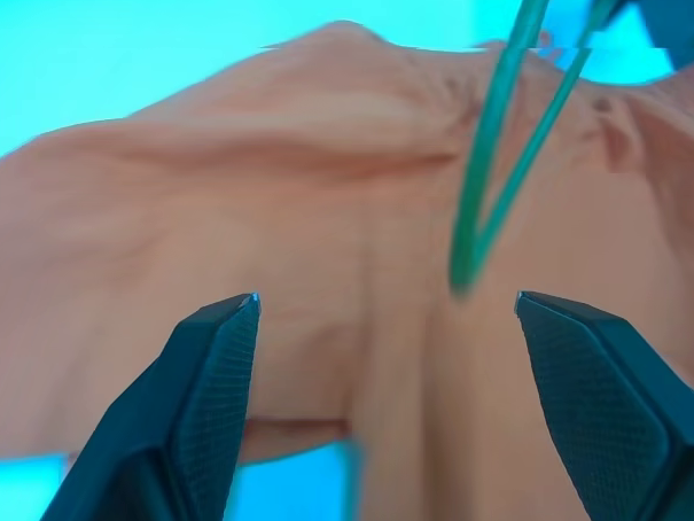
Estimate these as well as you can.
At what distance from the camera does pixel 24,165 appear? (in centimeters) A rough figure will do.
19
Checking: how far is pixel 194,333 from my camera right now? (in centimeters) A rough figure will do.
8
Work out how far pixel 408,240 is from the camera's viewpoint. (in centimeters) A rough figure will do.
19
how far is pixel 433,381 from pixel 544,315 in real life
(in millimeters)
69
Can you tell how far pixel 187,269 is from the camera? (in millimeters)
180
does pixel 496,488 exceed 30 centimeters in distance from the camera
nope
